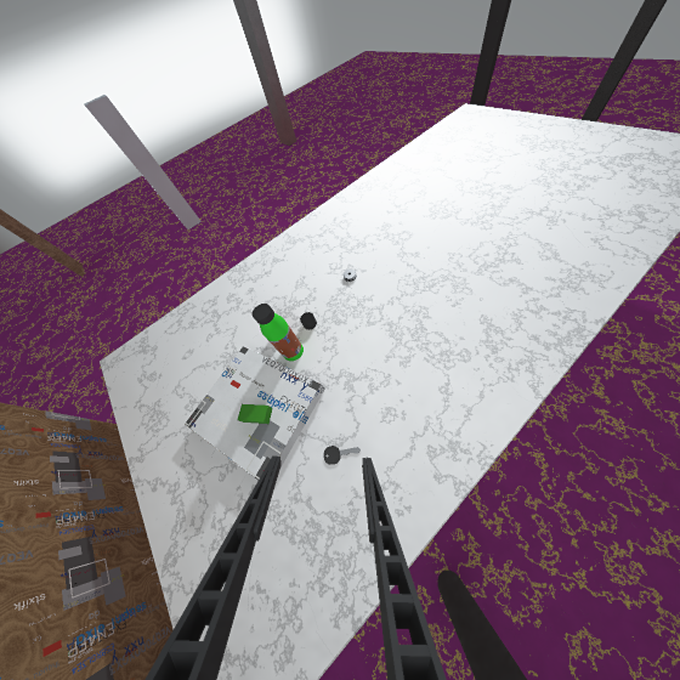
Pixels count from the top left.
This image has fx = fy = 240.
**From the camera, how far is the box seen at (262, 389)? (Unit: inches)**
Approx. 16.2 in.

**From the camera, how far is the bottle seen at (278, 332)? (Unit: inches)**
Approx. 14.9 in.

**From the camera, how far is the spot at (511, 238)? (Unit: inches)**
Approx. 19.9 in.

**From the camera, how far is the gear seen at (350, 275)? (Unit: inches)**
Approx. 20.8 in.

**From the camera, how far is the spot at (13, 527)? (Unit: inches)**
Approx. 15.0 in.

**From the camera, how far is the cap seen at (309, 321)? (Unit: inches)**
Approx. 18.6 in.

